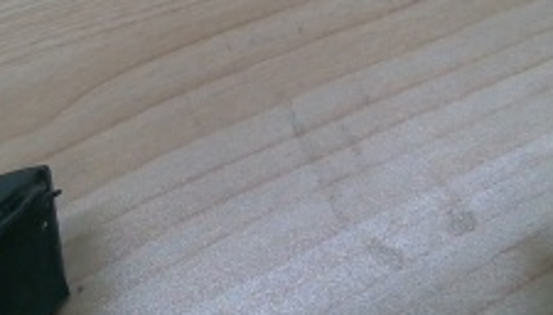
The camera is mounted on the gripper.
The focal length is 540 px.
The camera sees the surface at column 345, row 84 at a depth of 117 millimetres.
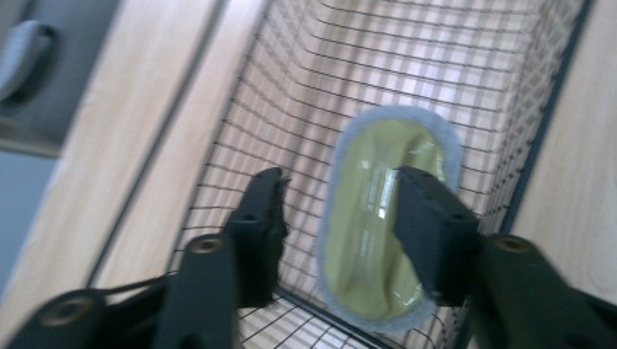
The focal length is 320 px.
The camera sees the surface at column 34, row 138 at a depth of 1292 millimetres.
